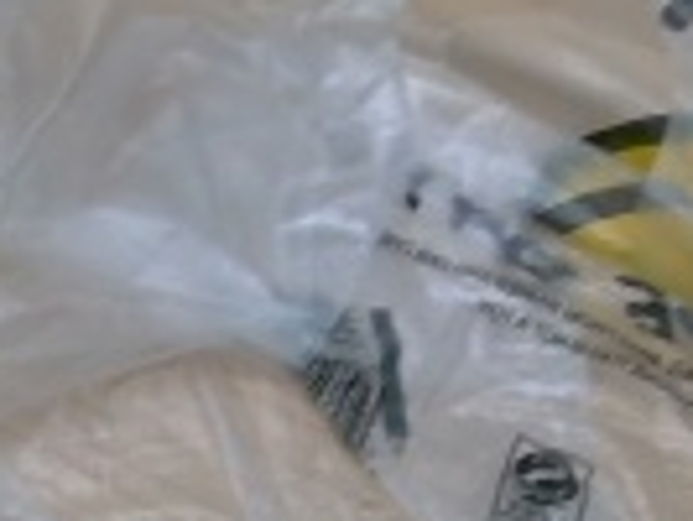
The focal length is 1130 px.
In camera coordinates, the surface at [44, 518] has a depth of 17.0 cm.
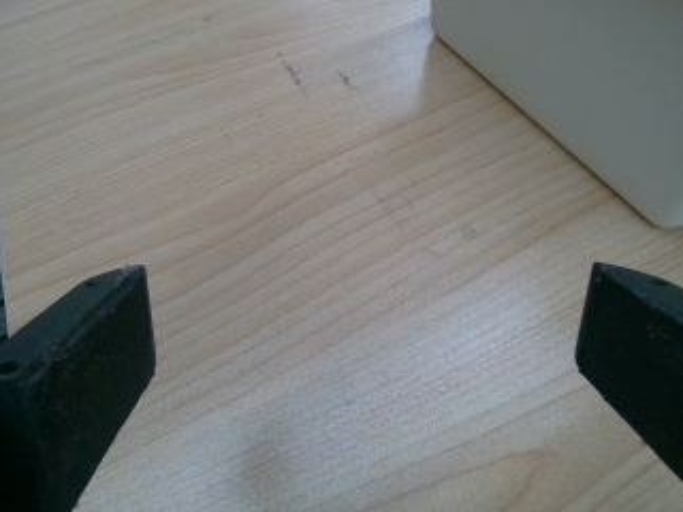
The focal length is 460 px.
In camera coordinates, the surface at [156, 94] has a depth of 22.0 cm.
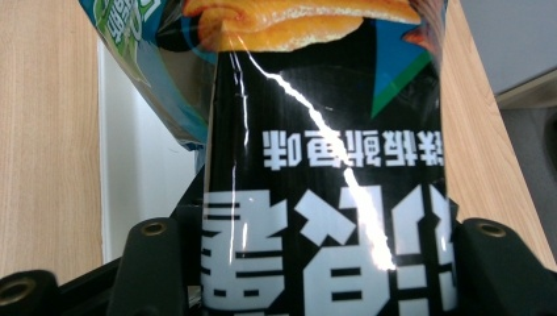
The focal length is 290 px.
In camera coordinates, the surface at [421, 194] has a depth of 6.5 cm.
